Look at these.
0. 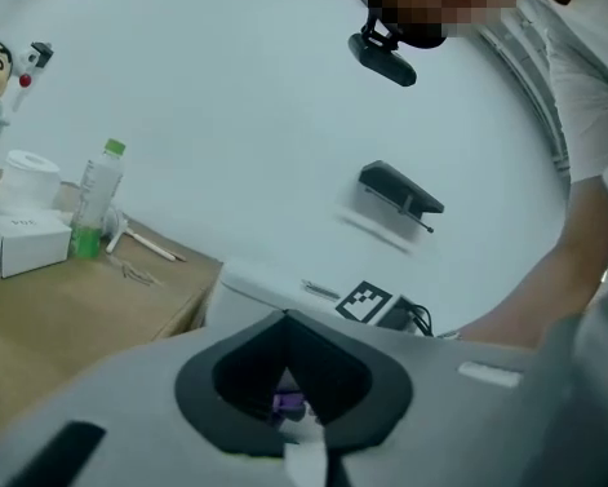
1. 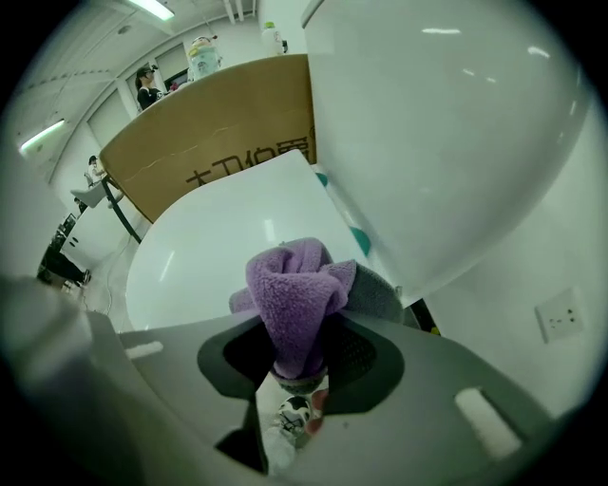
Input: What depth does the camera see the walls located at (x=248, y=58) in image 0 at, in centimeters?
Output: 44.9 centimetres
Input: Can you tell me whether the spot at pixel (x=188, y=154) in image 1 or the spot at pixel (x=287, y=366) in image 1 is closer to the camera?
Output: the spot at pixel (x=287, y=366) in image 1
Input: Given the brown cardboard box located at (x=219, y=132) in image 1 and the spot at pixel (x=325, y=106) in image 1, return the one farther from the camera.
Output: the brown cardboard box located at (x=219, y=132) in image 1
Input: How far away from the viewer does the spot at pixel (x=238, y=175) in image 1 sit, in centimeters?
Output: 31.5 centimetres
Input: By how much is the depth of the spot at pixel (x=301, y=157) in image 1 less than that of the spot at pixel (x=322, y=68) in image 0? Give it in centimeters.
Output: 23.6 centimetres
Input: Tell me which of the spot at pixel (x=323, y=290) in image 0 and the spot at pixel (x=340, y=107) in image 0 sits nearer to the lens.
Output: the spot at pixel (x=323, y=290) in image 0
